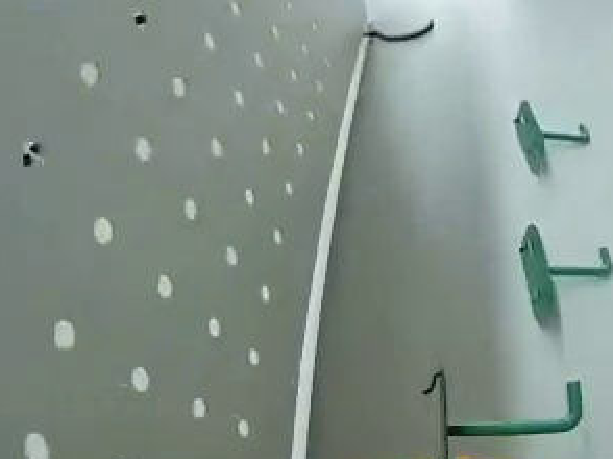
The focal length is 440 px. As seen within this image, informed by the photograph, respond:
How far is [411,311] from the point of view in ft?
0.639

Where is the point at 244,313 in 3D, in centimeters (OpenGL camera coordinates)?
(-2.3, -2.9, -15.4)

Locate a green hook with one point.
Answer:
(495,428)

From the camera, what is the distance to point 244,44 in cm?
16.4

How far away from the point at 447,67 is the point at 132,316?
0.904ft

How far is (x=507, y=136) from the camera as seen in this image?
235 mm

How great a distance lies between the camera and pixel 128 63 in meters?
0.105

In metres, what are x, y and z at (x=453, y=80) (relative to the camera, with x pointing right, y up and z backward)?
(0.097, 0.106, -0.283)

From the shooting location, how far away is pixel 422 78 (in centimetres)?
29.7

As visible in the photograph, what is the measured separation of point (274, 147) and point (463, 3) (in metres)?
0.282

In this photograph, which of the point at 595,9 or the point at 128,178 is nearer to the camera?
the point at 128,178

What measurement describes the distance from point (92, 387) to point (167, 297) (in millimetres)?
36

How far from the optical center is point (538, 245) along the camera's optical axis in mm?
168

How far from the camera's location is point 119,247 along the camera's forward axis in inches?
4.04

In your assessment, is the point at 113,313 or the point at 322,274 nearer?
the point at 113,313

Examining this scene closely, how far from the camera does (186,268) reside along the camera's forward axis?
12.7 cm

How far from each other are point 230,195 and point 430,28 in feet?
0.891

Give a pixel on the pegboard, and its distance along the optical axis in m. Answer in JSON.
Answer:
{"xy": [71, 167], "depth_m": 0.089}

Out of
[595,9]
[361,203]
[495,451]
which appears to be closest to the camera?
[495,451]
